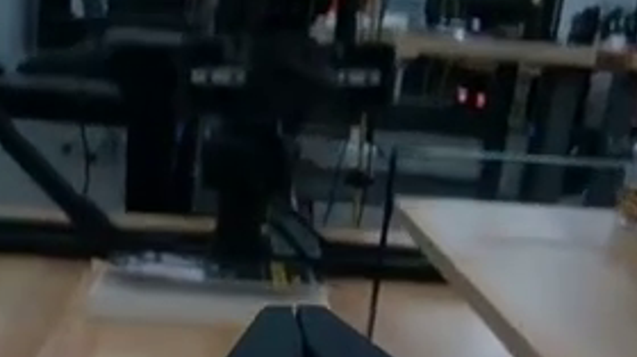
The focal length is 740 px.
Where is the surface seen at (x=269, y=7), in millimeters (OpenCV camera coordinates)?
(-43, -140, 618)

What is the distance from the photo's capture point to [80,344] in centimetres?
57.2

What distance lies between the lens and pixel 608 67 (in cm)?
266.2

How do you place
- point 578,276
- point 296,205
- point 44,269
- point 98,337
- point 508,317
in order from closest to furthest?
point 508,317
point 578,276
point 98,337
point 44,269
point 296,205

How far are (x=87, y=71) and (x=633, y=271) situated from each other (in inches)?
40.02

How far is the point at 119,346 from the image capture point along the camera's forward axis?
22.69 inches

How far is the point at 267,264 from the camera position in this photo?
0.74 meters

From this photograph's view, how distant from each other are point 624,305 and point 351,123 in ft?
1.12

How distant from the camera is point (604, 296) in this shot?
1.217ft

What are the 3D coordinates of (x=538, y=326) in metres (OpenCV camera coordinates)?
(0.091, 0.063, 0.324)

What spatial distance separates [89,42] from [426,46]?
1647 millimetres

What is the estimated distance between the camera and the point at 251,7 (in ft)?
2.13

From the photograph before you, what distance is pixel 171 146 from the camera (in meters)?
1.22

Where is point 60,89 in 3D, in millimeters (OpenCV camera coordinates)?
(-429, -147, 1191)

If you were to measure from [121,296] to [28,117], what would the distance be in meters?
0.68

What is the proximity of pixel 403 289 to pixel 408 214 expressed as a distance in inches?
12.67

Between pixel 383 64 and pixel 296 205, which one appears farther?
pixel 296 205

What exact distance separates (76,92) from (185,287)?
65.2 cm

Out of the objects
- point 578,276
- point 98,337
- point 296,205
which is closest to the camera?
point 578,276

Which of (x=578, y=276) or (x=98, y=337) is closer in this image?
(x=578, y=276)

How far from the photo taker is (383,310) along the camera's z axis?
0.72 metres

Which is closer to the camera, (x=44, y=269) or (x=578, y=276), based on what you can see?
(x=578, y=276)

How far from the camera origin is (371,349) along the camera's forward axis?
0.09 m
